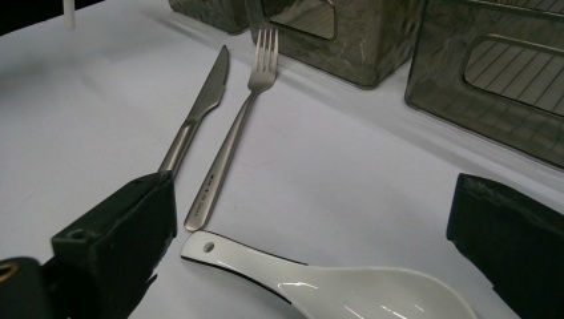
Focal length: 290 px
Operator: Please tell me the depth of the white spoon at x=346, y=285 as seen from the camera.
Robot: Its depth is about 0.121m.
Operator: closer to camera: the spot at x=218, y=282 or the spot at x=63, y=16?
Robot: Pretty sure it's the spot at x=218, y=282.
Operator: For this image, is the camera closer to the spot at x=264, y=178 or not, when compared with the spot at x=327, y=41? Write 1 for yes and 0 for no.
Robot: 1
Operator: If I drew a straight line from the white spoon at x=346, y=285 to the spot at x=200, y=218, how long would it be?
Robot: About 0.088m.
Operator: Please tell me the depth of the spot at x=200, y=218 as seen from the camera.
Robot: The spot at x=200, y=218 sits about 0.166m away.
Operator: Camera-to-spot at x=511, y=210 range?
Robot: The camera is 0.066m from the spot at x=511, y=210.
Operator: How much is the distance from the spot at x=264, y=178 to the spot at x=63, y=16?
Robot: That's roughly 0.480m.
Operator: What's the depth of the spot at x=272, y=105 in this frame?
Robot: It's about 0.229m away.
